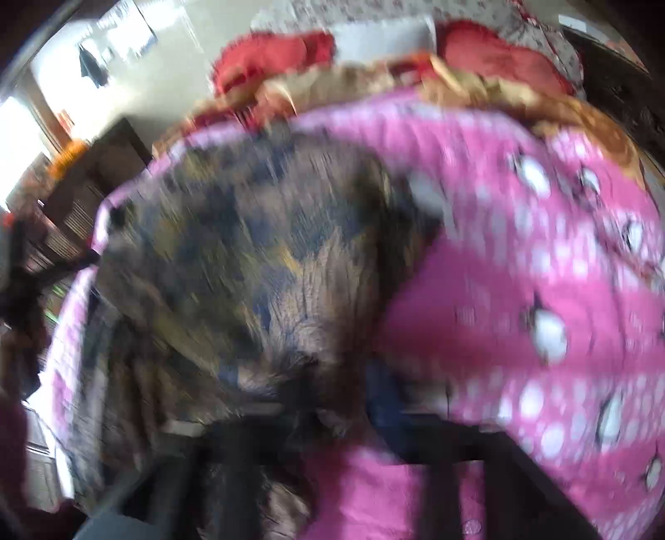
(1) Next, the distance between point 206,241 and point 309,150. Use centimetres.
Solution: 11.0
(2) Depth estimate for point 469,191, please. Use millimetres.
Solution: 164
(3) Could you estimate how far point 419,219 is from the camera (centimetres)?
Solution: 15.2
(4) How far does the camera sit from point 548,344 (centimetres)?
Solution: 12.9
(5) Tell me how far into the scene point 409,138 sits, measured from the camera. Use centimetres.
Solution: 18.3
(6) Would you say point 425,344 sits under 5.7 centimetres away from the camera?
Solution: no
